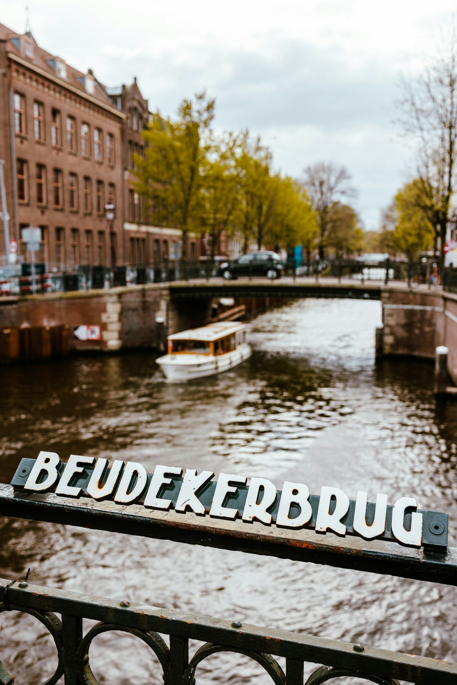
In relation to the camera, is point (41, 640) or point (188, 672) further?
point (41, 640)

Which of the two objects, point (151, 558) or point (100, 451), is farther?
point (100, 451)

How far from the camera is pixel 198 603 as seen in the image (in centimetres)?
995

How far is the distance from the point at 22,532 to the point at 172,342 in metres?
17.0

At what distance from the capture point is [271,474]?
15469mm

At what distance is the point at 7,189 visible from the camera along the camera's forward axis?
120ft

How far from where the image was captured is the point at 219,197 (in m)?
44.8

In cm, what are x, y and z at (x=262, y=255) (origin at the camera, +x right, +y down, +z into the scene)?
(206, -525, 4031)

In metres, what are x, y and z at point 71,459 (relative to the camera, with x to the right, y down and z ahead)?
(-0.71, 0.53, 3.01)

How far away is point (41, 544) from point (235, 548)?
986 cm

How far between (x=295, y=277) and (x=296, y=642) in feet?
114

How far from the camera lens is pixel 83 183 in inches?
1794

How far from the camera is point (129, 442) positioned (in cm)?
1767

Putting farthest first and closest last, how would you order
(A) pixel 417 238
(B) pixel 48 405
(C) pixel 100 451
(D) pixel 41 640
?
(A) pixel 417 238 > (B) pixel 48 405 > (C) pixel 100 451 > (D) pixel 41 640

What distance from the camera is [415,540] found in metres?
2.42

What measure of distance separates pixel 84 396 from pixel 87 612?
20992 millimetres

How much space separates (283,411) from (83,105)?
105 ft

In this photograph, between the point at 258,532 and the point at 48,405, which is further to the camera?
the point at 48,405

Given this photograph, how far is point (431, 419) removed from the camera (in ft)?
67.2

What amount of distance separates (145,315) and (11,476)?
67.1ft

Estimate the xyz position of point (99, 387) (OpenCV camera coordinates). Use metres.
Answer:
(-4.80, 1.67, 24.89)

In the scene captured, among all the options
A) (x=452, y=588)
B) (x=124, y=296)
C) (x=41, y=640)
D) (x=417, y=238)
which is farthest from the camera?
(x=417, y=238)

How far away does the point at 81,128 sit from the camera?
4500 cm
